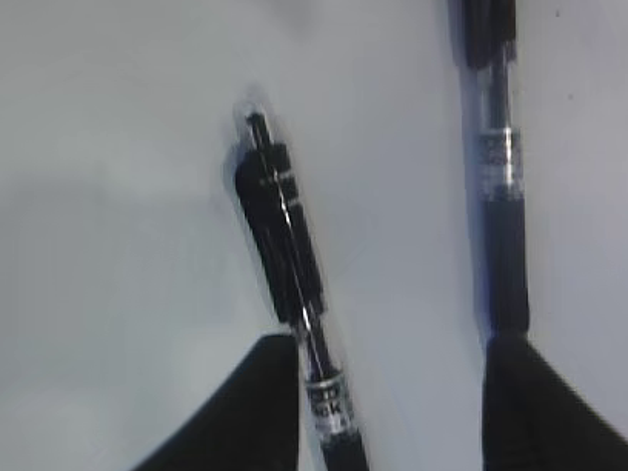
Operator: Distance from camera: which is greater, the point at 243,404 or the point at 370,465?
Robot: The point at 370,465.
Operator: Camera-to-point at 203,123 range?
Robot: About 21 cm.
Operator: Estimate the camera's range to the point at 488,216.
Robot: About 21 cm.
